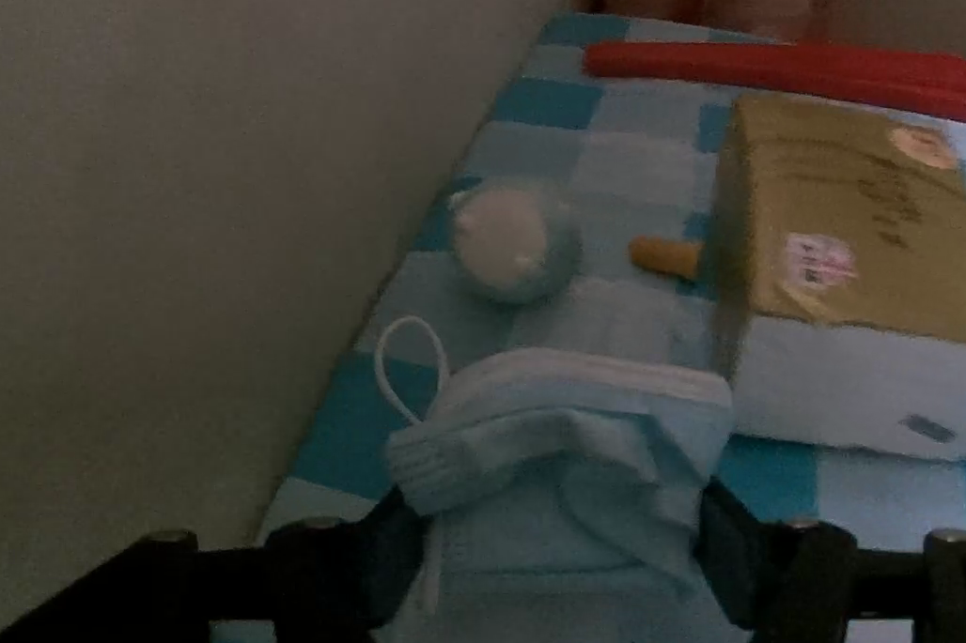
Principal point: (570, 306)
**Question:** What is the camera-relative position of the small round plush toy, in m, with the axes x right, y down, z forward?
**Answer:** (-0.016, -0.027, 0.228)

